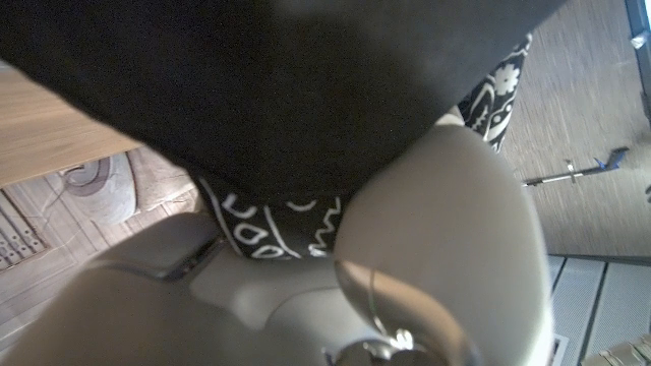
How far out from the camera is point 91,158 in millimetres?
351

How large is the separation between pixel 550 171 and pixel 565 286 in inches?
26.92

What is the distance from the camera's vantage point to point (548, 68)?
128.8 cm

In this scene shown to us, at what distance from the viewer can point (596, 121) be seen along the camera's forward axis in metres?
1.248

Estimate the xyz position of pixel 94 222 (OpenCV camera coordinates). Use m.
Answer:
(-0.394, 0.048, 0.379)

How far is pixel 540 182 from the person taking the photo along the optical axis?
4.954 ft

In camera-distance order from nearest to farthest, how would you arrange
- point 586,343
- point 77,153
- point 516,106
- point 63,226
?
point 77,153 → point 63,226 → point 586,343 → point 516,106

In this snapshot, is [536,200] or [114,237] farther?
[536,200]

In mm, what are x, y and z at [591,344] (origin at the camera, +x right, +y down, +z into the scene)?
(1344, 728, 1166)

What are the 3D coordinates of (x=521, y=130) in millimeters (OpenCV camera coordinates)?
(1246, -363, 1474)

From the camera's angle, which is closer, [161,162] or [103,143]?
[103,143]

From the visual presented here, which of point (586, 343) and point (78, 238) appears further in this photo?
point (586, 343)

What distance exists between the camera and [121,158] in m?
0.399

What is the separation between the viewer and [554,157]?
4.650 ft

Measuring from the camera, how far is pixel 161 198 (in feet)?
1.387

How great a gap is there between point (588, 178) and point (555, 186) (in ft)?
0.482

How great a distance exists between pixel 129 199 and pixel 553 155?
2.040 metres

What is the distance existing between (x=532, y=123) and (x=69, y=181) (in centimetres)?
203.2

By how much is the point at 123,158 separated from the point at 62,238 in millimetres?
143

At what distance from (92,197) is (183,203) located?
0.427 ft

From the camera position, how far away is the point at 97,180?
38.3cm

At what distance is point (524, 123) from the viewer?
145.1cm

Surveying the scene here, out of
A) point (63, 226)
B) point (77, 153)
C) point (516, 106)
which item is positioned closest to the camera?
point (77, 153)
